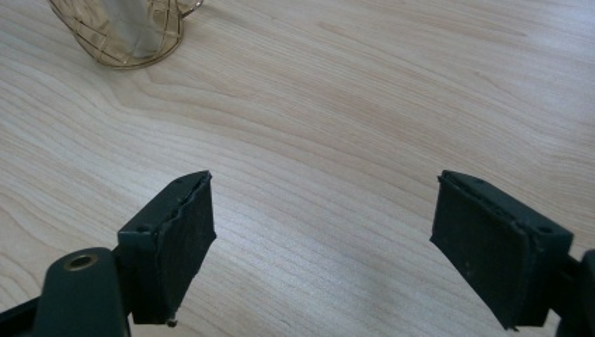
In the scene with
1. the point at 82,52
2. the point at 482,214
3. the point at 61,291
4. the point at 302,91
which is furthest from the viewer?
the point at 82,52

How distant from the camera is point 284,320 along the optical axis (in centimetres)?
13.0

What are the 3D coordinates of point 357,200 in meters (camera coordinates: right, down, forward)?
(0.031, 0.016, 0.157)

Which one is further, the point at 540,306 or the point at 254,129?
the point at 254,129

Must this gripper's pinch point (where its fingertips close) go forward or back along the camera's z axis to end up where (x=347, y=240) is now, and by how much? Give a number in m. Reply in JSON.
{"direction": "forward", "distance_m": 0.035}

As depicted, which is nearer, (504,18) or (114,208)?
(114,208)

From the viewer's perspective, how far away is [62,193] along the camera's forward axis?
162mm

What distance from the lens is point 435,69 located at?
0.20 metres

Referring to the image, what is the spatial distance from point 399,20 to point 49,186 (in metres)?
0.25

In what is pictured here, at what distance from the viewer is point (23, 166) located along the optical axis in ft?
0.56

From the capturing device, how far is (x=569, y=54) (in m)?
0.21

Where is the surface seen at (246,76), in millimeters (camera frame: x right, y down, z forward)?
(-33, -62, 203)

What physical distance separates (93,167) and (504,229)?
0.19 metres

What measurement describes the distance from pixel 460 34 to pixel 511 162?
0.11 m

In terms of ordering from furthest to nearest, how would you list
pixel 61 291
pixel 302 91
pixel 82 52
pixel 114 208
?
pixel 82 52 → pixel 302 91 → pixel 114 208 → pixel 61 291

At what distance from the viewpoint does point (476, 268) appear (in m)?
0.08

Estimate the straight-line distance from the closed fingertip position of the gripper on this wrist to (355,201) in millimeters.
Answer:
50

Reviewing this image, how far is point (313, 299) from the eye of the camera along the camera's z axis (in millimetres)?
134

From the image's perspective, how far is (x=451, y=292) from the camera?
0.440ft

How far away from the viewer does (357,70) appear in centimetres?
20.4

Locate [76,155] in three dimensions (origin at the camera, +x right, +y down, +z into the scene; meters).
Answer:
(-0.127, -0.008, 0.175)

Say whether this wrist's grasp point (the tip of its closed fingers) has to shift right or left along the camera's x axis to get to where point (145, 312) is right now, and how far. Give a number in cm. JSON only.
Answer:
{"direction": "left", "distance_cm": 4.2}

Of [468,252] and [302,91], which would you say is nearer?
[468,252]

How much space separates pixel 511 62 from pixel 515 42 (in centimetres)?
2.3

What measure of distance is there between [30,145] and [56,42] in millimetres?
95

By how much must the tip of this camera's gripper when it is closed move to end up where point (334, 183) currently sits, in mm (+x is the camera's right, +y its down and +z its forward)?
(11, -1, 50)
